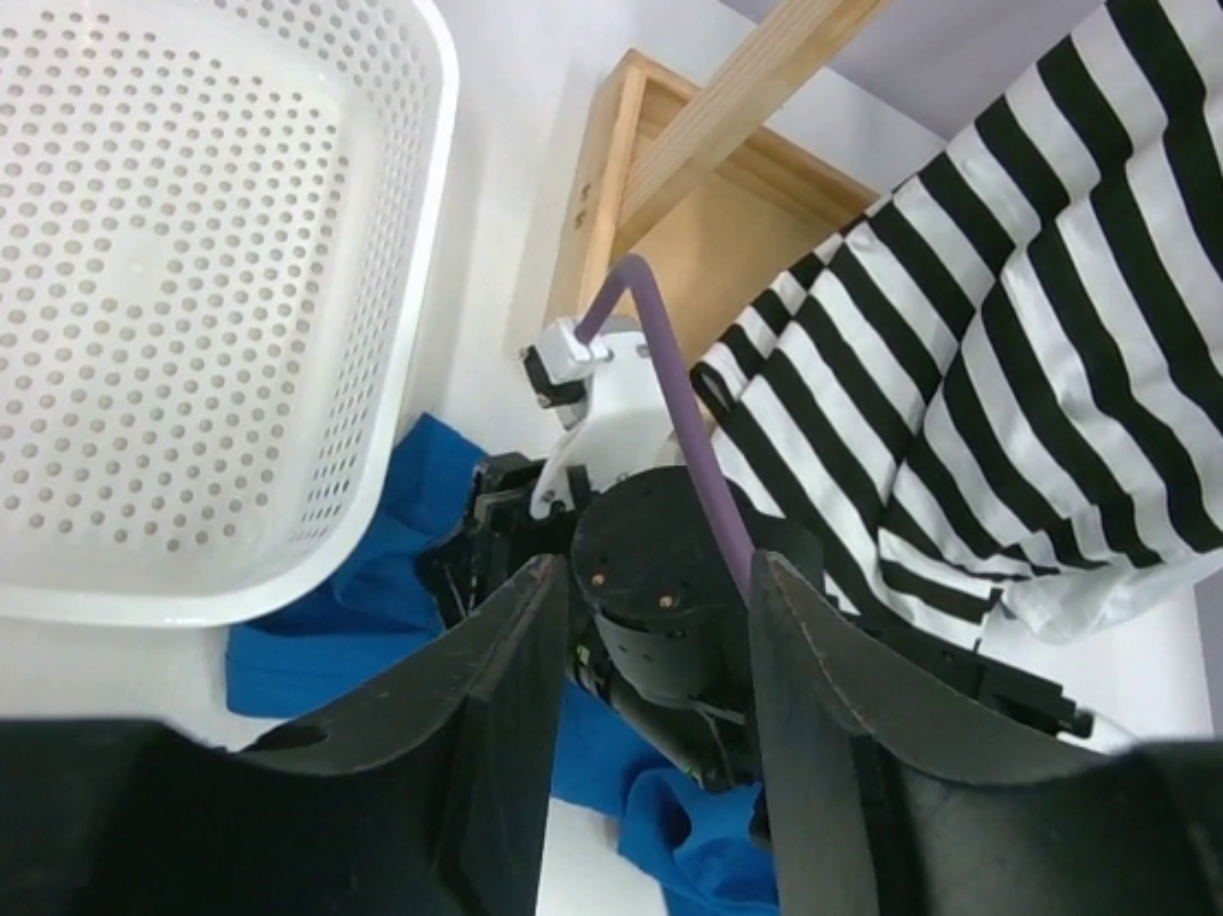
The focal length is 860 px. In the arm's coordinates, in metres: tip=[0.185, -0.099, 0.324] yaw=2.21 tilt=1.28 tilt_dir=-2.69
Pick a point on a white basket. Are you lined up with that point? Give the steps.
White basket: at (192, 130)
Where the gripper would land, going straight down: (316, 703)
Error right in the image ≈ -0.102 m
Error up in the image ≈ 0.287 m
Image right, in the arm's axes = (cos(yaw), sin(yaw)) = (cos(2.21), sin(2.21)) = (-0.597, 0.803)
Image up, in the arm's axes = (-sin(yaw), cos(yaw)) = (-0.803, -0.597)
Move = error right * image right + error up * image up = -0.102 * (-0.597, 0.803) + 0.287 * (-0.803, -0.597) = (-0.170, -0.253) m
New position = tip + move = (0.185, -0.099) + (-0.170, -0.253) = (0.015, -0.352) m
Length of the move = sqrt((-0.170)^2 + (-0.253)^2) = 0.305 m
Lined up (within 0.02 m)? 0.305 >= 0.02, so no
